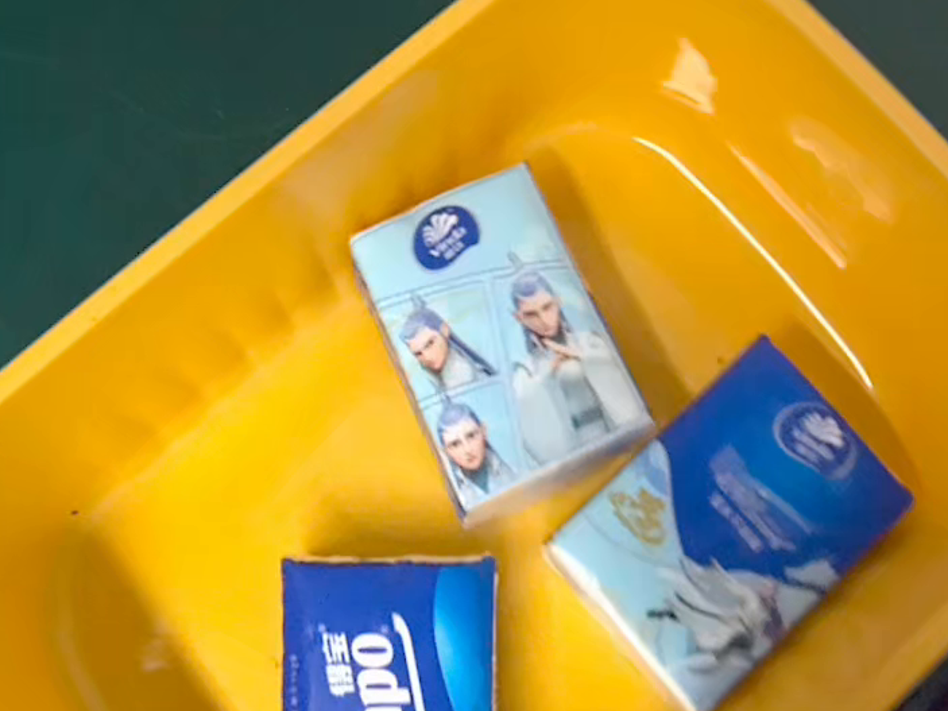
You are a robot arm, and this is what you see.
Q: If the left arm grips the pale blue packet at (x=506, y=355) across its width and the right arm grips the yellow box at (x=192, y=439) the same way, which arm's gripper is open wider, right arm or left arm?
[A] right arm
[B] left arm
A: A
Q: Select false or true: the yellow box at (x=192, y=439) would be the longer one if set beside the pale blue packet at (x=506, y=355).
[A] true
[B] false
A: A
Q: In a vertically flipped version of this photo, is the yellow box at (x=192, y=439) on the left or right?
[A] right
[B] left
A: B
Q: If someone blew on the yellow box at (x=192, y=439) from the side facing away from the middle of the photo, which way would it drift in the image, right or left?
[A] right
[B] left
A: A
